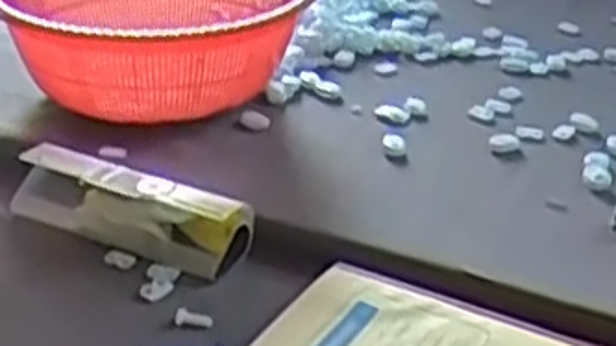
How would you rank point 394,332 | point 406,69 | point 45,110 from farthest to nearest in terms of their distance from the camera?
point 406,69
point 45,110
point 394,332

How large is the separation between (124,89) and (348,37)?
0.822ft

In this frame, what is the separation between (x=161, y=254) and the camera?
67.1 centimetres

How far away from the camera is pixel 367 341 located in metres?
0.586

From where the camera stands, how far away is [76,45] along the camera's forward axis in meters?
0.732

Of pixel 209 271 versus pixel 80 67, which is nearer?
pixel 209 271

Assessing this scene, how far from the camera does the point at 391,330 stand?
1.939 ft

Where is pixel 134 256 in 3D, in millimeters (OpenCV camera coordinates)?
(-105, 50, 674)

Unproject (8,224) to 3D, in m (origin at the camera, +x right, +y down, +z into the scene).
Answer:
(-0.190, 0.033, 0.704)

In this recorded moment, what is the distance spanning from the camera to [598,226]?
27.02 inches

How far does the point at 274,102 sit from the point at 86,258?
23.0cm

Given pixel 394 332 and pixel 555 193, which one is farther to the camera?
pixel 555 193

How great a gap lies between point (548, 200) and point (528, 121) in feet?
0.370

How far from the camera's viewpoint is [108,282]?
2.145 feet

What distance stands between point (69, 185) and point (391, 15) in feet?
1.440

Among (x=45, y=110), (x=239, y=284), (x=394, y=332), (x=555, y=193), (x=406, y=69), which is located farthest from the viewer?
(x=406, y=69)

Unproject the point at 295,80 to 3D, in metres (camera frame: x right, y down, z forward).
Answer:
(-0.010, -0.073, 0.873)

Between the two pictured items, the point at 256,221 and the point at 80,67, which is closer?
the point at 256,221

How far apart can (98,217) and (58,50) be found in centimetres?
13.0

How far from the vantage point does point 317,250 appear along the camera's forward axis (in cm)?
68.1

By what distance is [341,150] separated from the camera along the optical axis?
0.791 metres

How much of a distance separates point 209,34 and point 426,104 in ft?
0.662

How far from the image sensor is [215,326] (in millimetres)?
615
